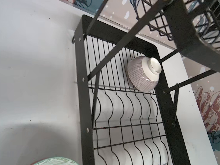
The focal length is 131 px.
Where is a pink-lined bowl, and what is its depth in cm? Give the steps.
Pixel: (144, 74)
Edge pixels: (126, 71), (159, 76)
Size in the image = √((159 − 126)² + (76 − 71)²) = 33 px
Physical size ≈ 9.6 cm
Distance = focal length × physical size / size in the image = 131 × 9.6 / 33 = 38.1 cm
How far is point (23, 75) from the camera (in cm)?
26.2
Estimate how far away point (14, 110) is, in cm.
23.5
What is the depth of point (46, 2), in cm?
34.7
